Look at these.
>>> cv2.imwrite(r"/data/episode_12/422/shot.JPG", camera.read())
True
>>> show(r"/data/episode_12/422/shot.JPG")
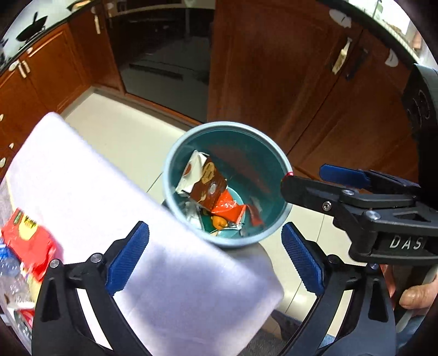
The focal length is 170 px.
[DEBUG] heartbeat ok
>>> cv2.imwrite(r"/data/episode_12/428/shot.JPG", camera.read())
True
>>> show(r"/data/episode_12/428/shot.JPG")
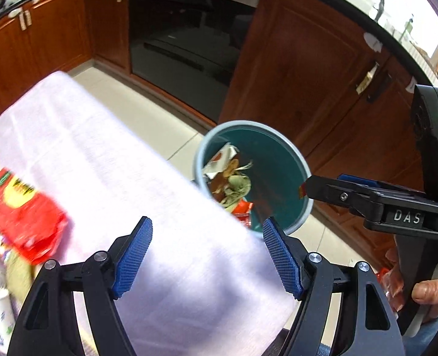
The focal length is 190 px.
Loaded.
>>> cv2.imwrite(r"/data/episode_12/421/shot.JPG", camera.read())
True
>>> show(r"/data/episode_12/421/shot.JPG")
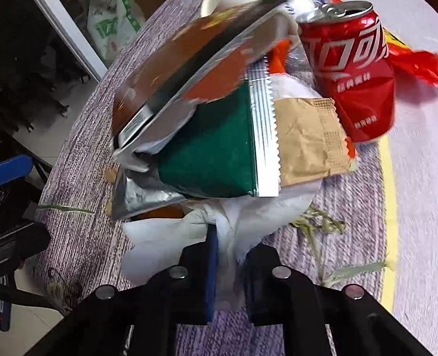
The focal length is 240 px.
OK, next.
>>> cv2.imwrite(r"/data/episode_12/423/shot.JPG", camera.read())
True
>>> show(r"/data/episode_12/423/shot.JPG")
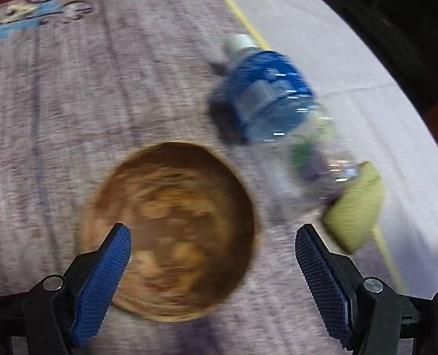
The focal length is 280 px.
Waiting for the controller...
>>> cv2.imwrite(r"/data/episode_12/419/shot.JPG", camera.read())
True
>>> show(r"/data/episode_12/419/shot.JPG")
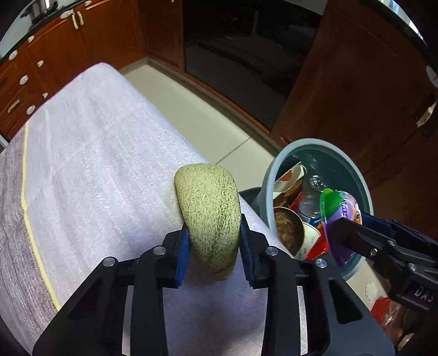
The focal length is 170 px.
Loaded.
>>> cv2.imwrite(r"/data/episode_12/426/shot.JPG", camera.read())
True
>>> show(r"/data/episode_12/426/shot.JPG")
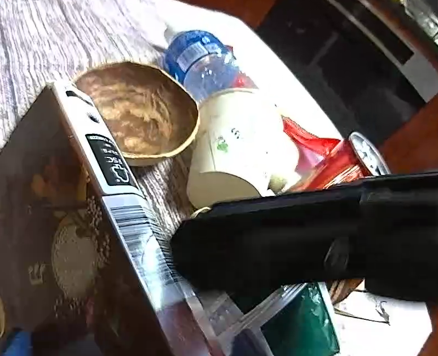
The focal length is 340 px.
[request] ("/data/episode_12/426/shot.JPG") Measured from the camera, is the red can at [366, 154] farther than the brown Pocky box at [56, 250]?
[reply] Yes
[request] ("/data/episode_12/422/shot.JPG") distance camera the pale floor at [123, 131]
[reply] 82.3 centimetres
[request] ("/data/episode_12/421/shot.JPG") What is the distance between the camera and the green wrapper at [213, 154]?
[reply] 9.5 centimetres
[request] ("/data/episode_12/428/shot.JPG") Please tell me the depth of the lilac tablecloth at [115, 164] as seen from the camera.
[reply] 19.9 centimetres
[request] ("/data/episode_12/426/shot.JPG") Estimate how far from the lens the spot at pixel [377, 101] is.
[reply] 87.4 centimetres
